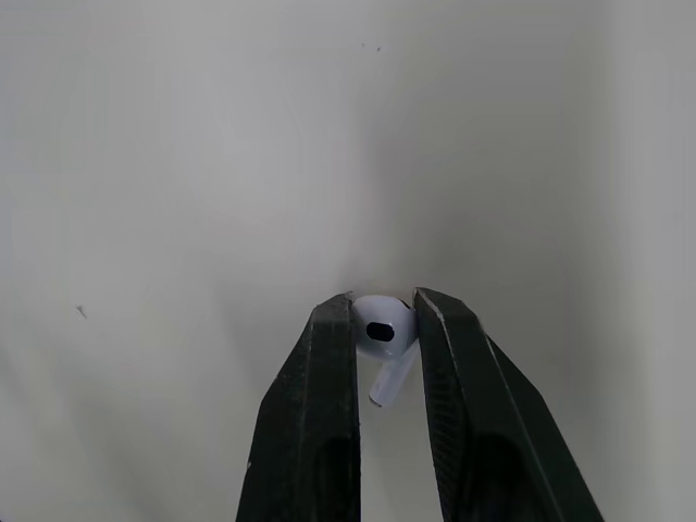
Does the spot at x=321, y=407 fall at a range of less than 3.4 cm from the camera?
no

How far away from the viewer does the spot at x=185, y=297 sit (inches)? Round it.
5 in

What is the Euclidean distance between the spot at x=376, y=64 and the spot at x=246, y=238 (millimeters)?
53 mm

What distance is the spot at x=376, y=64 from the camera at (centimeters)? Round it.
9 cm

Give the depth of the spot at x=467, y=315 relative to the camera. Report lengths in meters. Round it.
0.08 m

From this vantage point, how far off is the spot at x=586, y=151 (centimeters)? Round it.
10 cm

